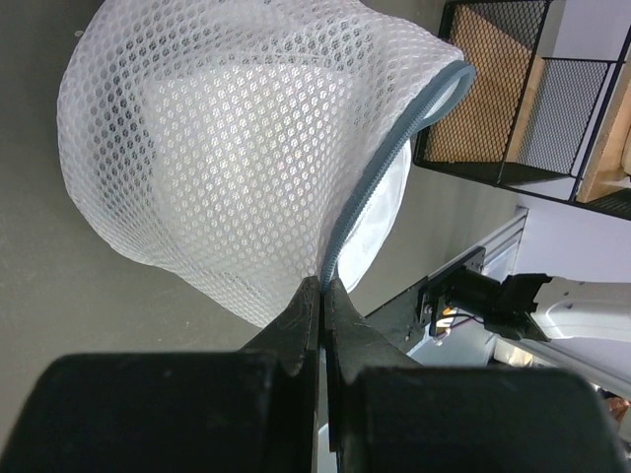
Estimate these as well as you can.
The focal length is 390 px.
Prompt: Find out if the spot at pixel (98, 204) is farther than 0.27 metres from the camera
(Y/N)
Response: N

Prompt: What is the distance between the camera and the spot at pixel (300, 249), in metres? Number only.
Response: 0.138

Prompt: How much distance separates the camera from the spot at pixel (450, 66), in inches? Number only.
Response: 4.7

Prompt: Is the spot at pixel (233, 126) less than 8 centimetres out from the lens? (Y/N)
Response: N

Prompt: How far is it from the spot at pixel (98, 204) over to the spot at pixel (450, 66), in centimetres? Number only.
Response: 15.2

